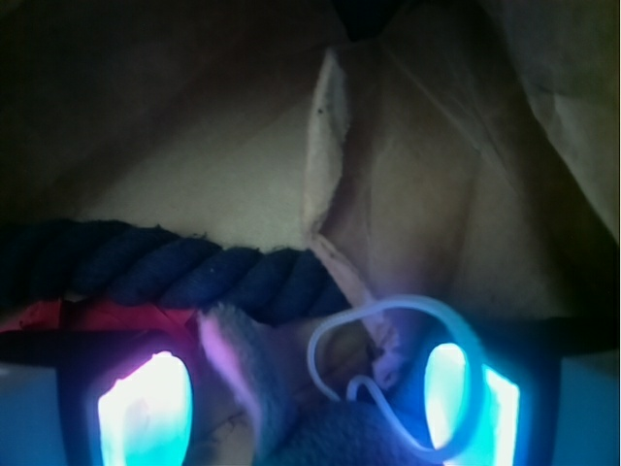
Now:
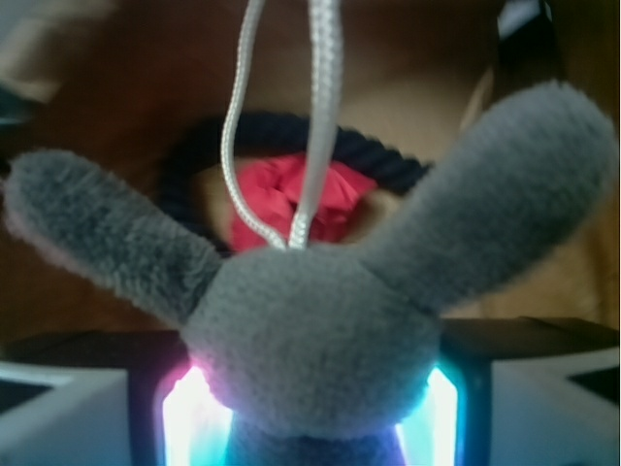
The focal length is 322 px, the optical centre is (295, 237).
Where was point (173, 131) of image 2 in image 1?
out of view
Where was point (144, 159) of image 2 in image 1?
out of view
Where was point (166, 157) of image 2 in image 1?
out of view
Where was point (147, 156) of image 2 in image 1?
out of view
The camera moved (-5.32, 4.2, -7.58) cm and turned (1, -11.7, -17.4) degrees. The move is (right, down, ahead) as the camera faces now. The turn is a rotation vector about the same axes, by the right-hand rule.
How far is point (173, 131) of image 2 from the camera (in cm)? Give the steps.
Match in image 1: out of view, so can't triangulate
Estimated depth ≈ 16.3 cm
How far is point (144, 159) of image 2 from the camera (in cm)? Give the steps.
Match in image 1: out of view, so can't triangulate
Estimated depth ≈ 16.6 cm
